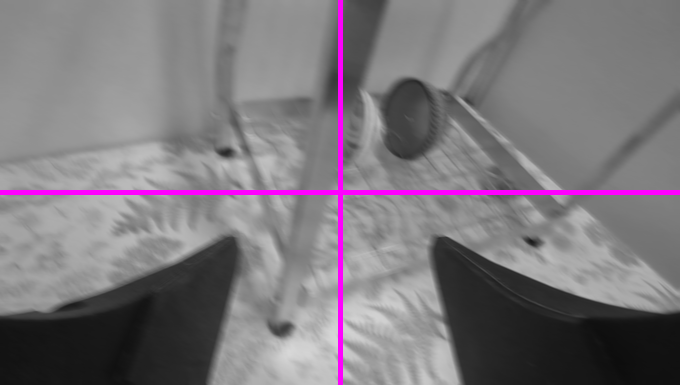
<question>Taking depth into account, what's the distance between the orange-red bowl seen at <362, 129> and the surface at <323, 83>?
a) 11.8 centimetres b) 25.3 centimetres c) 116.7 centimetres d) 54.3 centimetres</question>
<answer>b)</answer>
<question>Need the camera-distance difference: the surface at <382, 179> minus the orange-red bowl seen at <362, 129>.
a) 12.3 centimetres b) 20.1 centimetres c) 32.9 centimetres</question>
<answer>a)</answer>
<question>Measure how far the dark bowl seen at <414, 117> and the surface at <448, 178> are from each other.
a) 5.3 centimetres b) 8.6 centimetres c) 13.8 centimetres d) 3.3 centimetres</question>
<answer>c)</answer>
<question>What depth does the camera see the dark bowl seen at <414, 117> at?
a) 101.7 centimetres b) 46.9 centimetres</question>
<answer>b)</answer>
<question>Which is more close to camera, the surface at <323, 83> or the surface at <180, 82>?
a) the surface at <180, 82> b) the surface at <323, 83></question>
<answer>b)</answer>
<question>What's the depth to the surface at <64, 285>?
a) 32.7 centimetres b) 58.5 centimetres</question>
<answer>a)</answer>
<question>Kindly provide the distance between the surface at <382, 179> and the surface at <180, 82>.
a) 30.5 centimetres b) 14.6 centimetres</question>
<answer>a)</answer>
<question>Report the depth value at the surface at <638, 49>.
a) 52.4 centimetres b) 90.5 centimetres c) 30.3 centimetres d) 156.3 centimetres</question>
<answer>a)</answer>
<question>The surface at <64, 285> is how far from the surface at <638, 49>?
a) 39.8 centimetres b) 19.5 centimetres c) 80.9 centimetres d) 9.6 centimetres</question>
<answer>c)</answer>
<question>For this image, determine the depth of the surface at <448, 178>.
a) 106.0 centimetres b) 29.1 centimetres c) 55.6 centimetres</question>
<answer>c)</answer>
